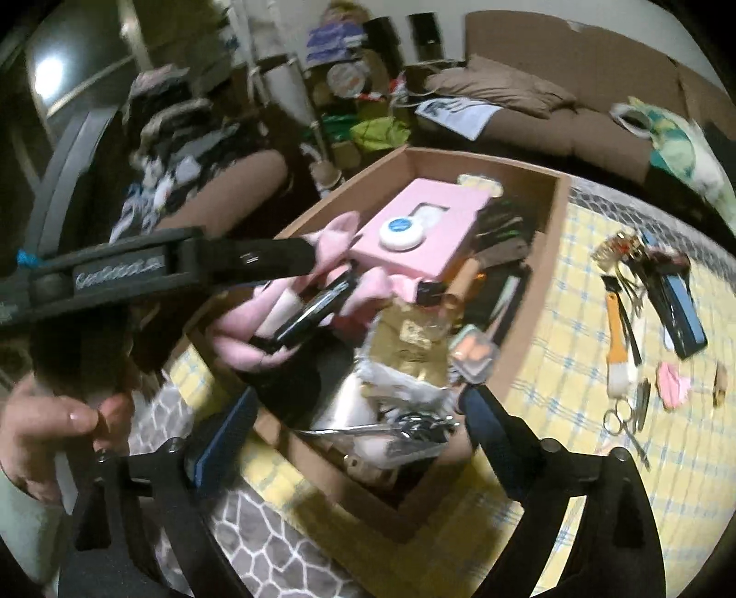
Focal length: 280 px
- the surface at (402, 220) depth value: 0.282 m
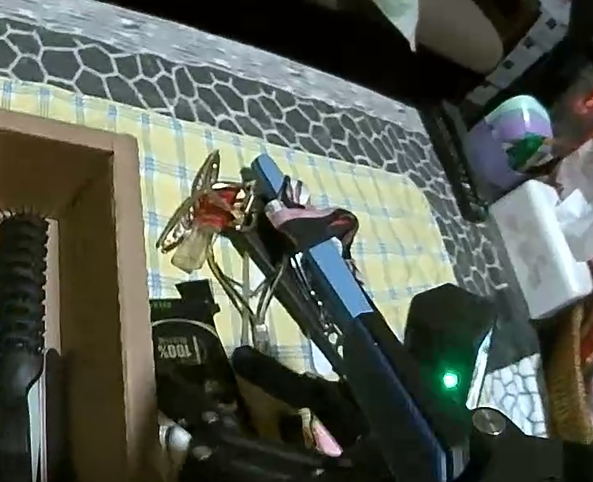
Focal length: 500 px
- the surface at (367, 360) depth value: 0.103 m
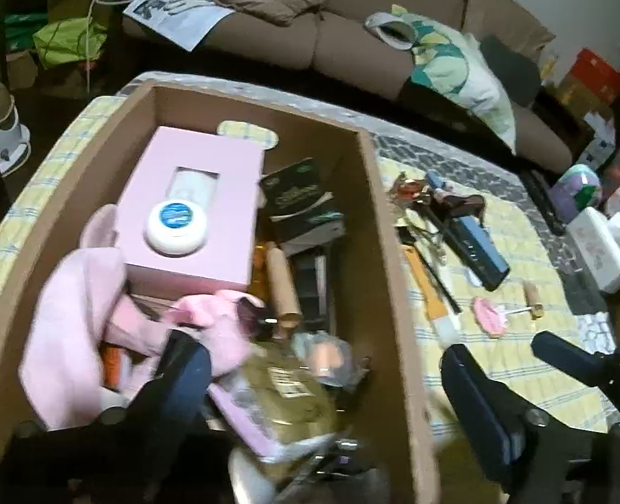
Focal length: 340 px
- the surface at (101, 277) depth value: 0.158 m
